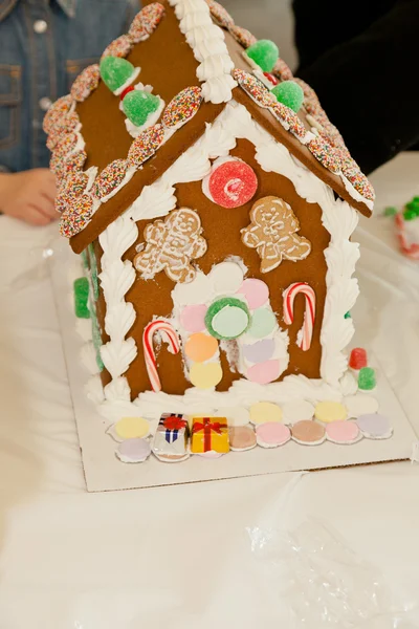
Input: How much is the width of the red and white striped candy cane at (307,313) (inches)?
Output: 0.9 in wide.
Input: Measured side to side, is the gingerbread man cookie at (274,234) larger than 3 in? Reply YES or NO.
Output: NO
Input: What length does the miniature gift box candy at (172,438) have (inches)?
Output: Approximately 1.4 in.
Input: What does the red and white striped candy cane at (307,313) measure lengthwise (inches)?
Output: 2.1 in end to end.
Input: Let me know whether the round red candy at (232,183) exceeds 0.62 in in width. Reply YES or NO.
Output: YES
